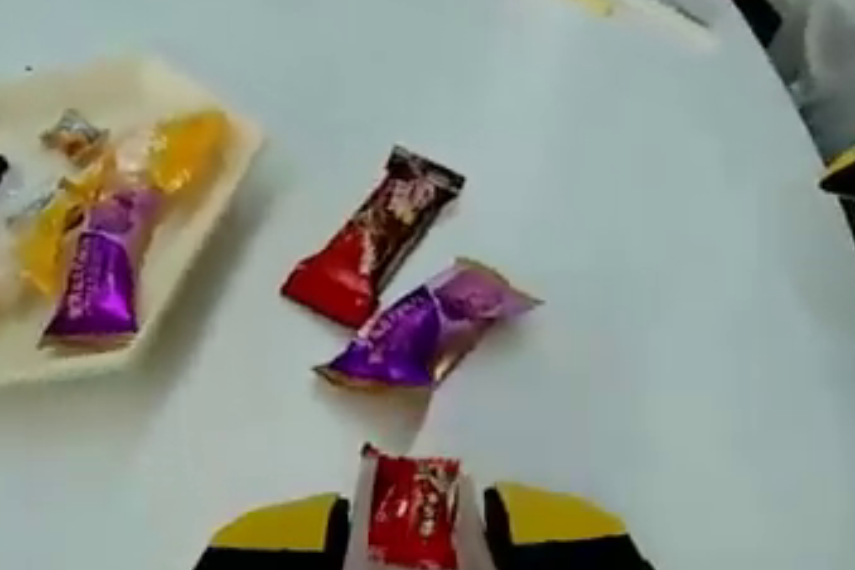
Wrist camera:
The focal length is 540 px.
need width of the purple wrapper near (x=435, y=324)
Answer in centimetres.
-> 3.1cm
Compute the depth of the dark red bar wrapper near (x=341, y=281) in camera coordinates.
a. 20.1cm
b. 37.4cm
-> a. 20.1cm
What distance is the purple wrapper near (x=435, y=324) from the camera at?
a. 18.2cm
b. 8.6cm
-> a. 18.2cm
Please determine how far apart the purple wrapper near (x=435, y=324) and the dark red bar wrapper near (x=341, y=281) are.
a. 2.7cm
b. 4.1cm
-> b. 4.1cm
